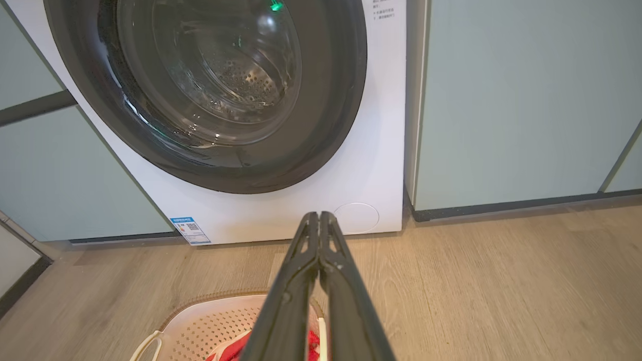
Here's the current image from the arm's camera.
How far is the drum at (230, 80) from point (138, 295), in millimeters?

about 640 millimeters

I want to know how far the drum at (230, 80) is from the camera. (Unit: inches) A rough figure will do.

about 18 inches

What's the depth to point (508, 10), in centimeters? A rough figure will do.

about 36 centimeters

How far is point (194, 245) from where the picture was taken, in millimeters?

about 739 millimeters

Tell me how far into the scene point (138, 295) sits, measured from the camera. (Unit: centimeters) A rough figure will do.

about 67 centimeters

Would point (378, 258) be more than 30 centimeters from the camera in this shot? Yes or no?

yes

